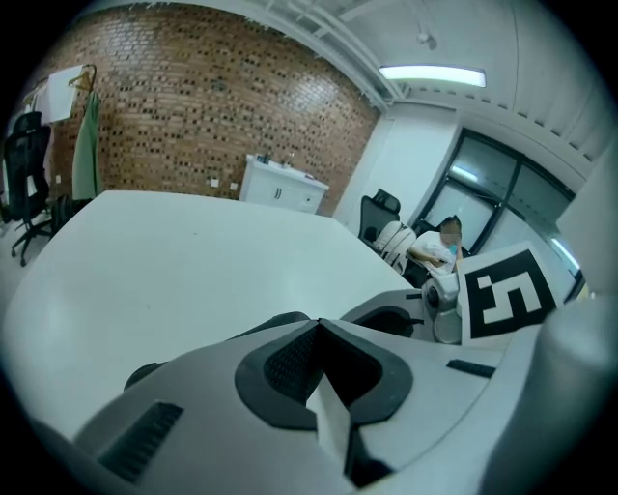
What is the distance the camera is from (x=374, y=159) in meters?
2.067

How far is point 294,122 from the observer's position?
58.54 inches

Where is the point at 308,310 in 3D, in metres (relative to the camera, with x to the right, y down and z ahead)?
(-0.007, 0.086, 0.186)

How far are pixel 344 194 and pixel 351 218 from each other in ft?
1.599

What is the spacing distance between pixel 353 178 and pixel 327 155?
0.666 metres

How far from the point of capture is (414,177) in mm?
1611

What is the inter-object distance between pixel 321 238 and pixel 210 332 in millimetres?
317

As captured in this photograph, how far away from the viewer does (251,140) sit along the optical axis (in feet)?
4.592

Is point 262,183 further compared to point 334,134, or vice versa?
point 334,134

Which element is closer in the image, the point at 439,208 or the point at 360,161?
the point at 439,208

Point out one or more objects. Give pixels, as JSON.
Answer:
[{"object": "person", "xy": [439, 246]}]

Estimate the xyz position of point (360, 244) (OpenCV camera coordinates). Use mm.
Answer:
(160, -8, 486)

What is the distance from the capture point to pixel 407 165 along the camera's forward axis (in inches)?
65.60

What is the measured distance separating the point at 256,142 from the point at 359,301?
76.16 inches

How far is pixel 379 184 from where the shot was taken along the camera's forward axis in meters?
2.030

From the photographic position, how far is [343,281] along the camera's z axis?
26.9cm

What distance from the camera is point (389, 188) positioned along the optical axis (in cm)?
190.4

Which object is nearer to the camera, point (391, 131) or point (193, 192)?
point (193, 192)
